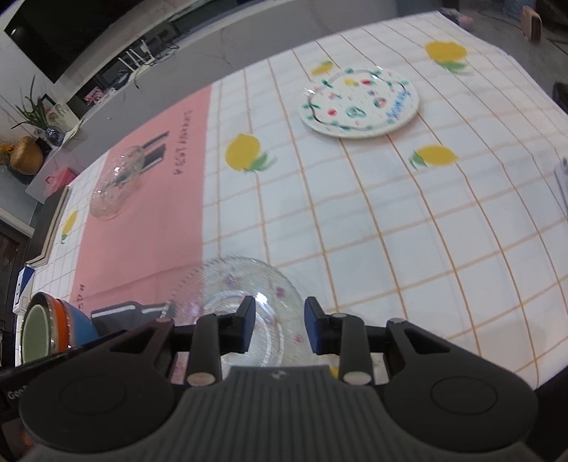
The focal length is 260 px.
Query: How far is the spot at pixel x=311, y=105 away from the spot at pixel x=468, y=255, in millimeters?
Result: The Euclidean distance from the spot at pixel x=311, y=105 to the spot at pixel x=468, y=255 measures 245 mm.
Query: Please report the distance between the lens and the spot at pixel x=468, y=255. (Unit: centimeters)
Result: The depth of the spot at pixel x=468, y=255 is 18 cm.
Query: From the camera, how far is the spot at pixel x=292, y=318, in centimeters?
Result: The depth of the spot at pixel x=292, y=318 is 19 cm.
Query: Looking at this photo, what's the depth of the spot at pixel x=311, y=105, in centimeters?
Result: Looking through the camera, the spot at pixel x=311, y=105 is about 30 cm away.
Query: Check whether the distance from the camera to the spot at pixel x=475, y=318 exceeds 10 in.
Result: Nope
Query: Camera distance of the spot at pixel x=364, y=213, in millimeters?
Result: The distance between the lens and the spot at pixel x=364, y=213 is 225 mm.
